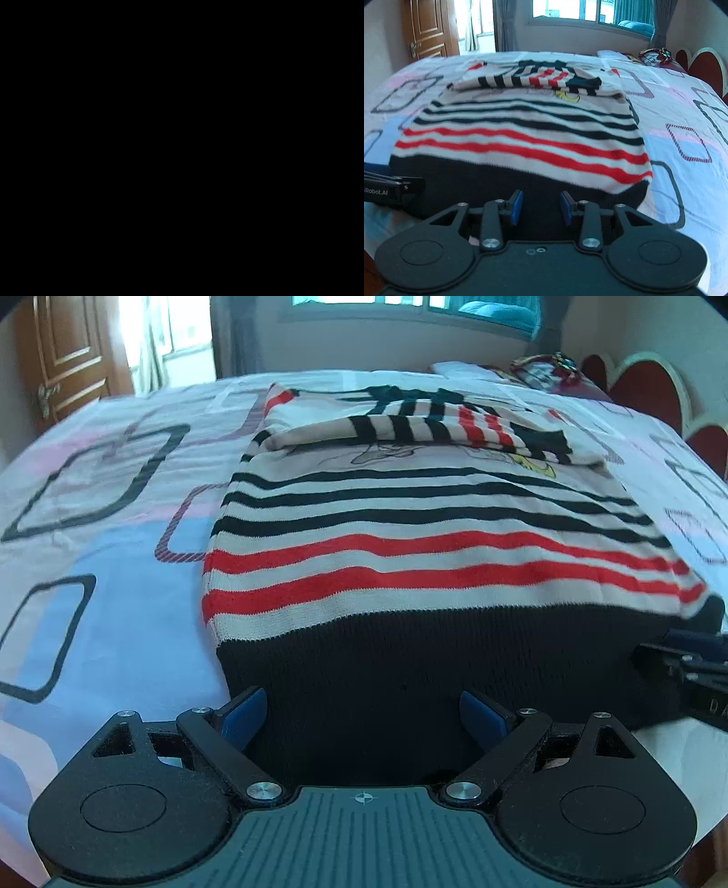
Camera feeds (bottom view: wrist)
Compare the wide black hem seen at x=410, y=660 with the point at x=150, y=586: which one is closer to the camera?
The wide black hem seen at x=410, y=660.
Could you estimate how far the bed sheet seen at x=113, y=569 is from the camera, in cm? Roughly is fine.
Approx. 21 centimeters.
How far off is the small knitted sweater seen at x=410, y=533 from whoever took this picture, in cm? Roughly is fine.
Approx. 23 centimeters.
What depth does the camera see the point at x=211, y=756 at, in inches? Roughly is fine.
Approx. 3 inches.
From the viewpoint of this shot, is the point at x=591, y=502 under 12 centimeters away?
Nope.
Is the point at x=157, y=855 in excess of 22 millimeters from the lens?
Yep.
